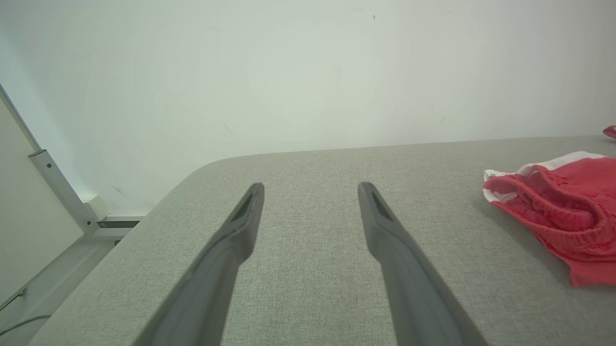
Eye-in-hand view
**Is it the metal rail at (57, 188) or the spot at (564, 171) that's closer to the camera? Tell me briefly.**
The spot at (564, 171) is closest.

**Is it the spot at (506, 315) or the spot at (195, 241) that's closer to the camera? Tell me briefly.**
The spot at (506, 315) is closest.

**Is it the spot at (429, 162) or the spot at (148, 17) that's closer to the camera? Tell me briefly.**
The spot at (429, 162) is closest.

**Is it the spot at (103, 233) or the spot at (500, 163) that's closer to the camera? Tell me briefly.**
The spot at (500, 163) is closest.

